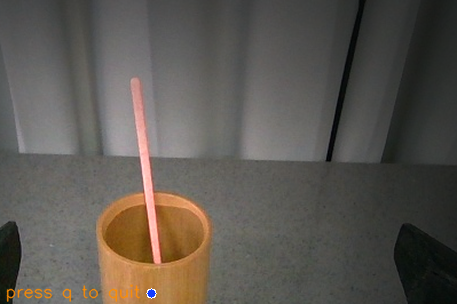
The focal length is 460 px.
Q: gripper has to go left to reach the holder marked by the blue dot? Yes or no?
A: Yes.
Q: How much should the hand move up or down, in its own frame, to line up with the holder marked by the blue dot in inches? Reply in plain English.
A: Should be 6.8 inches down.
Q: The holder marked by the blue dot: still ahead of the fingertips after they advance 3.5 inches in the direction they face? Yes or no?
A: Yes.
